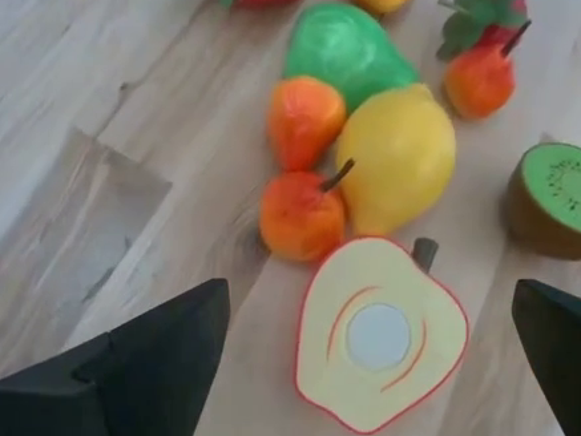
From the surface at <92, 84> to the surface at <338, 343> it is 13 cm.
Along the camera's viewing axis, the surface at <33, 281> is 15 cm out.
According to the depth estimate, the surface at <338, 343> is 13 cm from the camera.
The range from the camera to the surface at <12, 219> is 15 cm.
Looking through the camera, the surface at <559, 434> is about 16 cm away.
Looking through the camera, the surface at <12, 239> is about 15 cm away.
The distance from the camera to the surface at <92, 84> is 17 cm.
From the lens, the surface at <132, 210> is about 16 cm away.
